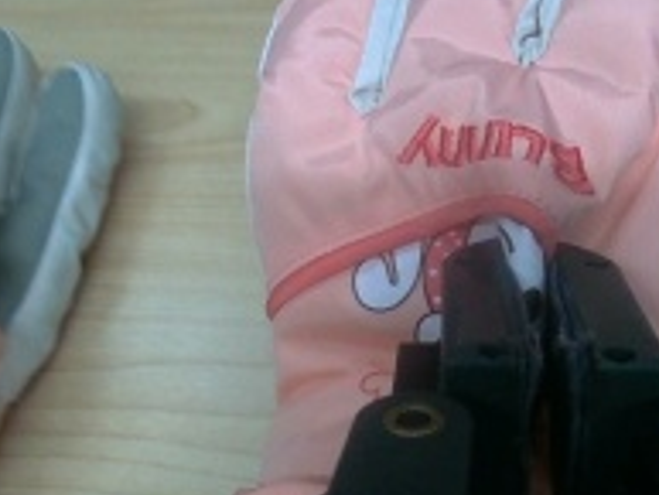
Which has the lower depth value, the spot at pixel (22, 445) or the spot at pixel (541, 141)?
Answer: The spot at pixel (541, 141) is closer to the camera.
Of the two, the spot at pixel (309, 244) and the spot at pixel (647, 483), which one is farther back?
Answer: Looks like the spot at pixel (309, 244).
Let me know the depth of the spot at pixel (459, 360).
Answer: Maybe 78 mm.
Report the depth value at the spot at pixel (524, 254).
Answer: Looks like 115 mm.
Not the pixel distance, the real one: how far is the spot at pixel (309, 244) from the spot at pixel (578, 237)?
Answer: About 46 mm.
What's the as-the-crow-flies distance from the spot at pixel (22, 445) to the spot at pixel (459, 360)?
Answer: I get 180 mm.
Measure how far the spot at pixel (541, 141) and the spot at pixel (647, 483) are from each other.
Answer: It comes to 66 mm.
